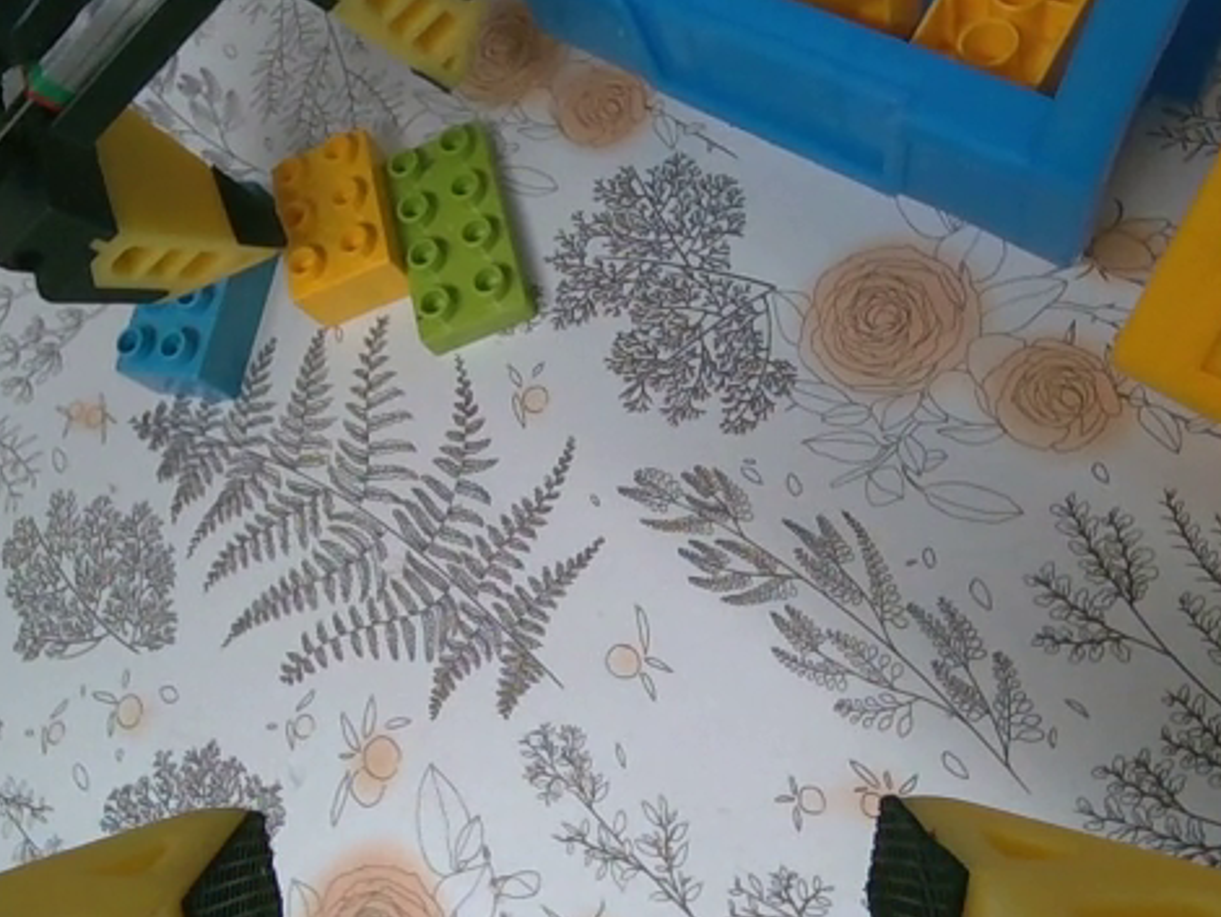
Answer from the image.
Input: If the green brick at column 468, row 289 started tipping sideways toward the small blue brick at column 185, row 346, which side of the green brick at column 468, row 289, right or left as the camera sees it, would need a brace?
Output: left
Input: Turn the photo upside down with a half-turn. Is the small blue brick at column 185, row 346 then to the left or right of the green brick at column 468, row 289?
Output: right
